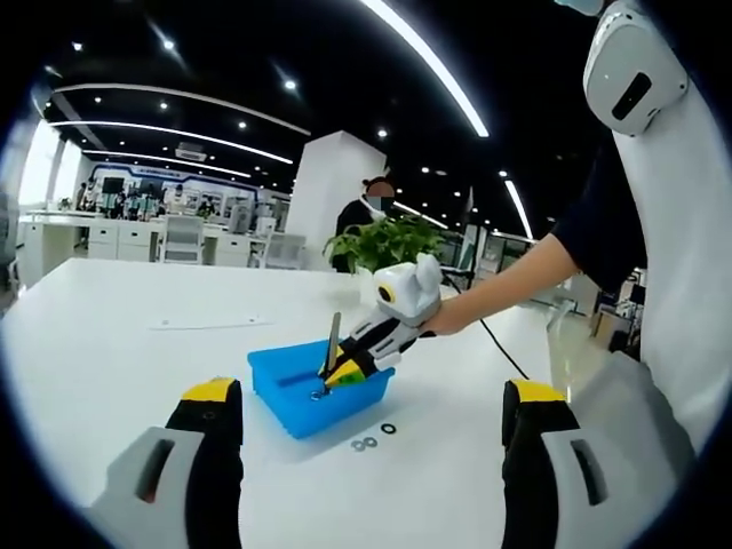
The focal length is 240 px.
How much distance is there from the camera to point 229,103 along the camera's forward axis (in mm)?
2570

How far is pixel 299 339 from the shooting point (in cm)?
45.9

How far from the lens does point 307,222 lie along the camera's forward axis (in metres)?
3.435

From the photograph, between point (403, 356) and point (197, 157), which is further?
point (197, 157)

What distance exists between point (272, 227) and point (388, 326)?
11.838 feet

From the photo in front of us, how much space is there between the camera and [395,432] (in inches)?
9.77

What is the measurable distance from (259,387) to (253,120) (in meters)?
4.602

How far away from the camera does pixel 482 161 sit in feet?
11.479

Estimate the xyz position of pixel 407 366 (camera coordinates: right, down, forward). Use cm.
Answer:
(7.0, 17.6, 44.0)

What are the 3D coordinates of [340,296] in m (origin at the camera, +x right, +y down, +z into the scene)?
(-0.115, 0.079, 0.891)

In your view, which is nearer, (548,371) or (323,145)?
(548,371)

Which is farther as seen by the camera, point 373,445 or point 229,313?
point 229,313

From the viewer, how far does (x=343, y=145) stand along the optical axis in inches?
127.16

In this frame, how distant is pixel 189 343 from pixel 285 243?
252.1 cm

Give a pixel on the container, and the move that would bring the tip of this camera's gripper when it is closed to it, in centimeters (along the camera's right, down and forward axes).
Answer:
(299, 414), offset (-7.3, 7.6, 8.3)

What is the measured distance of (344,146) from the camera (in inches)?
127.70

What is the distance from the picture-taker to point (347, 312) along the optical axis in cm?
71.0

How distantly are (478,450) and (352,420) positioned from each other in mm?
165
